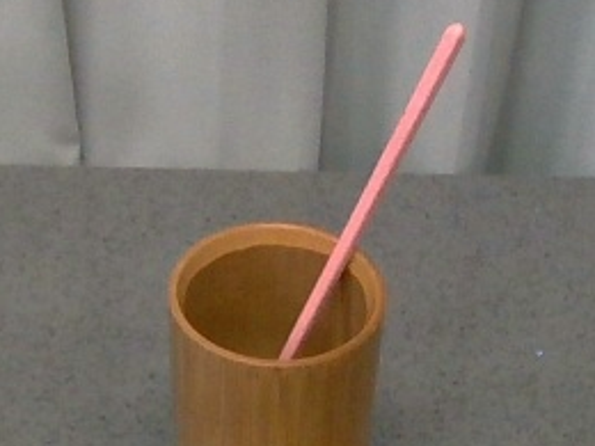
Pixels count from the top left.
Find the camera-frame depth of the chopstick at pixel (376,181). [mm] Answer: about 353 mm
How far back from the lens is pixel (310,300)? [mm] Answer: about 368 mm
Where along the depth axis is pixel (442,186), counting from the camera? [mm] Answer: about 642 mm
